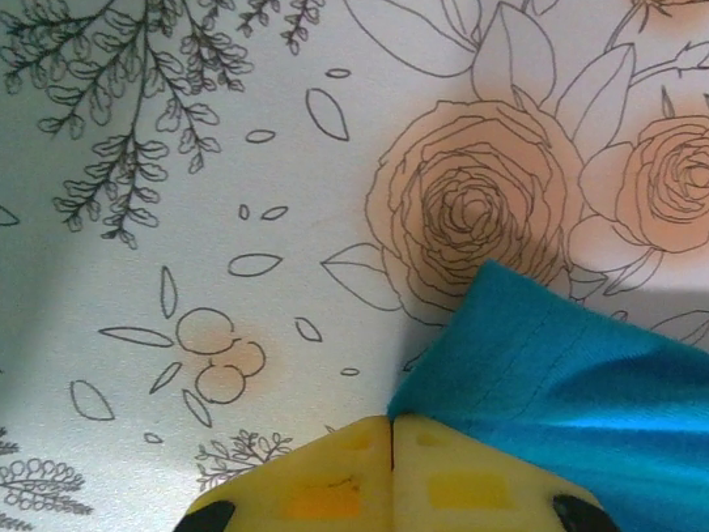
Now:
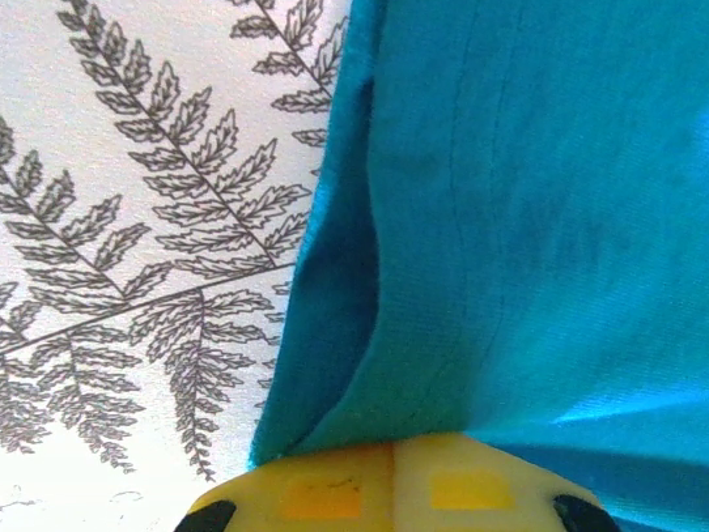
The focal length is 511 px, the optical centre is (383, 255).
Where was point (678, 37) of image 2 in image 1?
out of view
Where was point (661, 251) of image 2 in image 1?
out of view
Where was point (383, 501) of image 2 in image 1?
on the gripper
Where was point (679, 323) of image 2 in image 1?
out of view
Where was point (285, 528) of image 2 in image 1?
on the gripper
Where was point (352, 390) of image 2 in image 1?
moved
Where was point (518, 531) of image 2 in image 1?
on the gripper
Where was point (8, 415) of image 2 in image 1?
out of view
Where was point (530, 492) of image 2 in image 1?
on the gripper
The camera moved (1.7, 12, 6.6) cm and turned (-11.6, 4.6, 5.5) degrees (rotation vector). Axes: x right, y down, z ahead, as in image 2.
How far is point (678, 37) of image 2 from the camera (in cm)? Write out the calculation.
Same point in image 1: out of view, so can't triangulate
Depth ≈ 7.7 cm
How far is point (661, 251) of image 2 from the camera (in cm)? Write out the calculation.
Same point in image 1: out of view, so can't triangulate
Depth ≈ 9.0 cm
